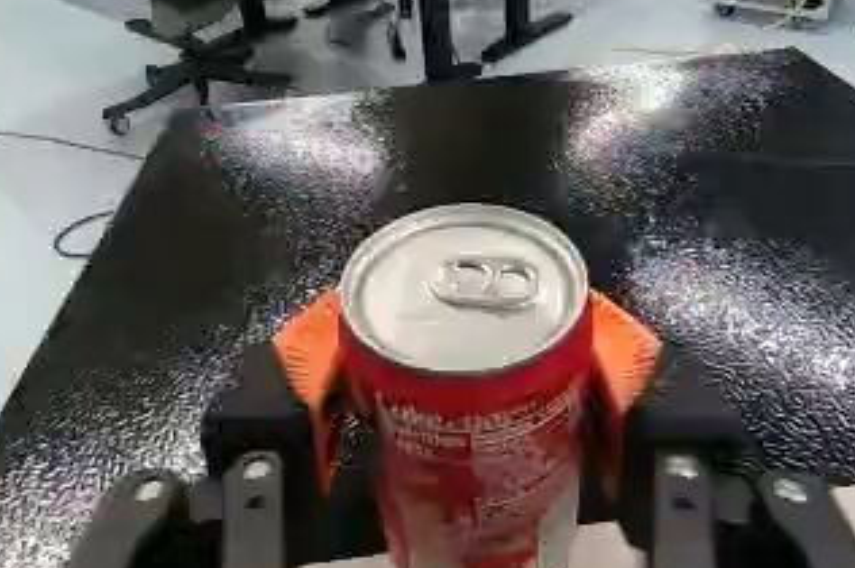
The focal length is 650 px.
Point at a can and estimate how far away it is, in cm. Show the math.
Position in the image: (466, 296)
Opposite edges: (372, 411), (580, 411)
Size in the image = 580 - 372 = 208 px
Actual size: about 4.5 cm
Depth = focal length * actual size / size in the image = 650 * 4.5 / 208 = 14.1 cm
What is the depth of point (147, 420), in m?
0.243
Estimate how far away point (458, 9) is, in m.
3.035
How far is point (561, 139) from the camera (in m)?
0.400
